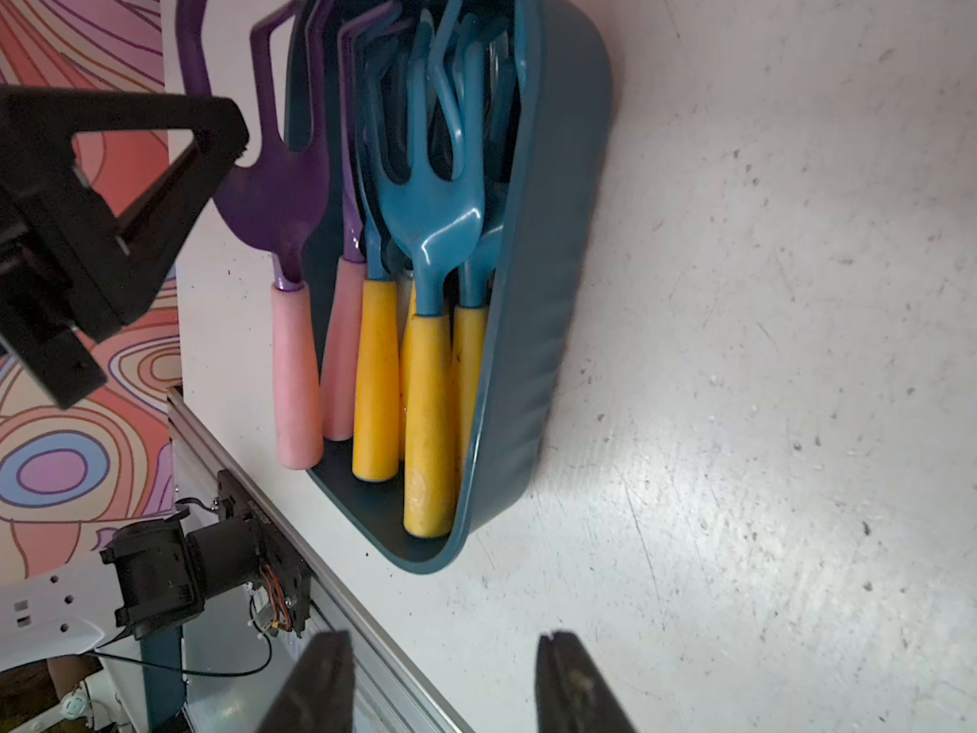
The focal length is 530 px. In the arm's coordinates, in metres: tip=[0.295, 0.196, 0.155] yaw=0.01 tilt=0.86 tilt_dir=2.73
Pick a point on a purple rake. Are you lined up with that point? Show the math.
Purple rake: pixel (286, 215)
Where the gripper would land if lowered straight down: (751, 468)
Gap right in the picture ~ -0.172 m
Gap up in the picture ~ 0.088 m
Picture right, in the arm's axes = (cos(yaw), sin(yaw)) = (cos(0.01), sin(0.01)) = (1.000, 0.010)
Picture up, in the arm's axes = (-sin(yaw), cos(yaw)) = (-0.010, 1.000)
Move = gap right * picture right + gap up * picture up = -0.172 * (1.000, 0.010) + 0.088 * (-0.010, 1.000) = (-0.173, 0.086) m
New position = tip + move = (0.295, 0.196) + (-0.173, 0.086) = (0.122, 0.282) m
Length of the move = sqrt((-0.173)**2 + 0.086**2) = 0.193 m
Lined up (within 0.02 m)? 0.193 >= 0.02, so no
